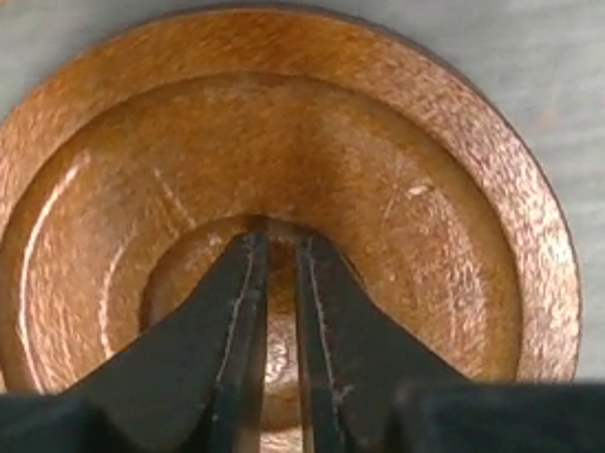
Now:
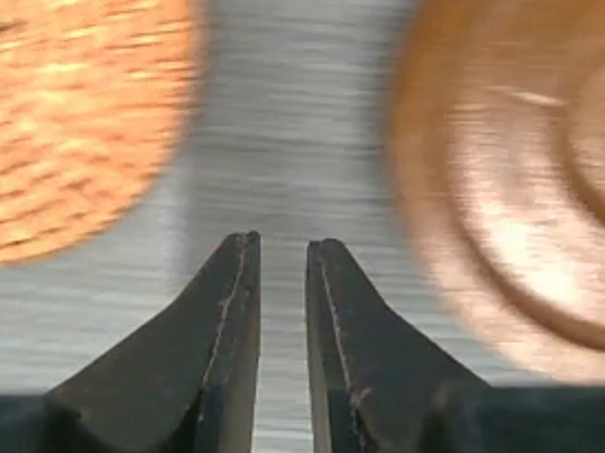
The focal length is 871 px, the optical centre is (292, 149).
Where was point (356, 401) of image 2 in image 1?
on the gripper
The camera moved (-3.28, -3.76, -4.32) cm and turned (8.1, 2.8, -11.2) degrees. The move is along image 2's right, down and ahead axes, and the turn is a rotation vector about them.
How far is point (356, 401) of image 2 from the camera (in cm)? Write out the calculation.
Same point in image 1: it moves with the camera, so can't triangulate
Estimated depth ≈ 7.7 cm
